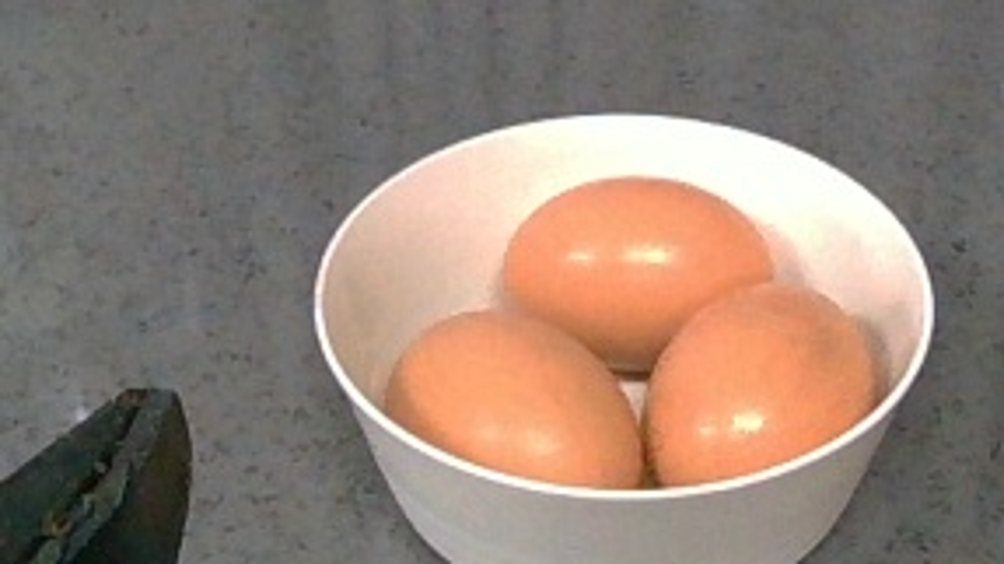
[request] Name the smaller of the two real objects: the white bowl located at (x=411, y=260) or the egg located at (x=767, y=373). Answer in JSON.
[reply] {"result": "egg"}
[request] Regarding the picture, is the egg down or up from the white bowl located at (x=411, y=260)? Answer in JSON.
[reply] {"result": "down"}
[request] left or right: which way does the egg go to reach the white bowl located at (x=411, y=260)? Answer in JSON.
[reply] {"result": "left"}
